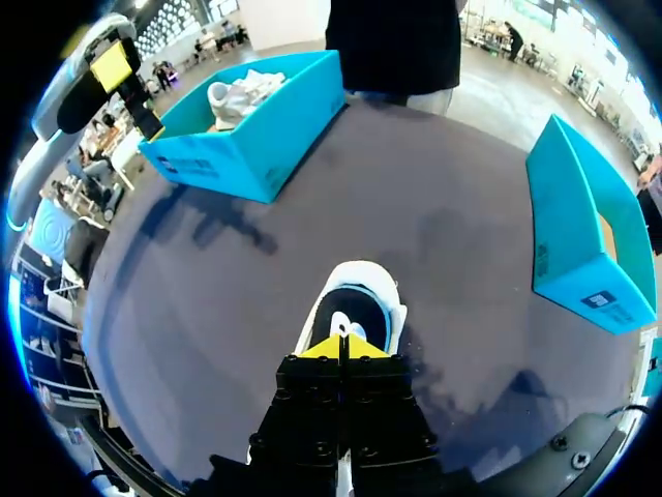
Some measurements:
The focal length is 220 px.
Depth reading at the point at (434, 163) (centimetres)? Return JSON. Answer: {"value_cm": 31.6}
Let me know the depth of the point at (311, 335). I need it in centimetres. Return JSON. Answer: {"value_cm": 15.4}
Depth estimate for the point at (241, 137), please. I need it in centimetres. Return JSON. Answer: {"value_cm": 19.9}
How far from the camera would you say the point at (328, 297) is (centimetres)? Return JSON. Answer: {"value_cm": 15.0}
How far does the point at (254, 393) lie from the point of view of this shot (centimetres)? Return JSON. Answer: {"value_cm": 21.2}
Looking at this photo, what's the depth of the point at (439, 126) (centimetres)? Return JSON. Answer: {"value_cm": 35.4}
